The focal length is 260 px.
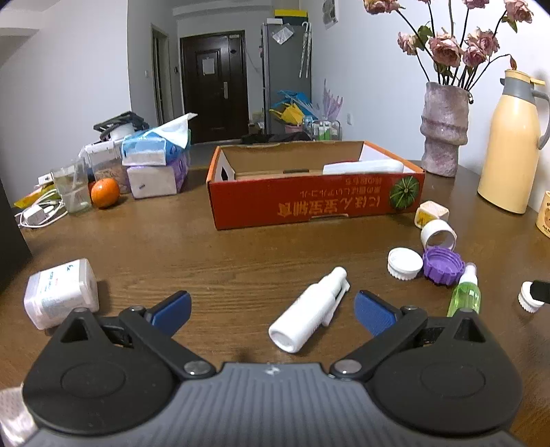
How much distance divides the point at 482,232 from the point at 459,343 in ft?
1.28

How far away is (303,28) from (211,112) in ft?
8.11

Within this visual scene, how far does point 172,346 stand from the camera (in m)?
0.07

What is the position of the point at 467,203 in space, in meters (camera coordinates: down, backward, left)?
(-0.052, -0.415, -0.395)

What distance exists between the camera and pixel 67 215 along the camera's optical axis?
1.399 feet

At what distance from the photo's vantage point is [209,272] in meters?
0.27

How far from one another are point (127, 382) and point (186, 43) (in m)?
5.06

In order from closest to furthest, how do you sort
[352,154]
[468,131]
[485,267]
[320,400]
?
[320,400] → [485,267] → [352,154] → [468,131]

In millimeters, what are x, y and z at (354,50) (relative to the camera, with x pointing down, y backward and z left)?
(-1277, -1446, -575)

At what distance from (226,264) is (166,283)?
71 millimetres

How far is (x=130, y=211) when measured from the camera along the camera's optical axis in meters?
0.42

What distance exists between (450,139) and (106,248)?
29.05 inches

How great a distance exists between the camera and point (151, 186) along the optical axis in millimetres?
455

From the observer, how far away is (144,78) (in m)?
2.43

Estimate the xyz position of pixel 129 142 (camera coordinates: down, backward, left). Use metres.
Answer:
(-0.164, -0.414, 0.275)

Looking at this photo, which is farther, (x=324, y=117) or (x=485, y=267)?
(x=324, y=117)

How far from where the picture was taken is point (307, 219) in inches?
14.11

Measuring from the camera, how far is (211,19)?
10.867 ft

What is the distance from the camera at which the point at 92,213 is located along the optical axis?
1.390ft

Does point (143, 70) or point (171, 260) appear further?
point (143, 70)

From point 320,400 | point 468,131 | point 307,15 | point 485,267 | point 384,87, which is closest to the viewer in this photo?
point 320,400

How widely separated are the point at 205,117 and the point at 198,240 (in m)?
4.62

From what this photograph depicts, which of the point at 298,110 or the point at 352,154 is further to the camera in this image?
the point at 298,110
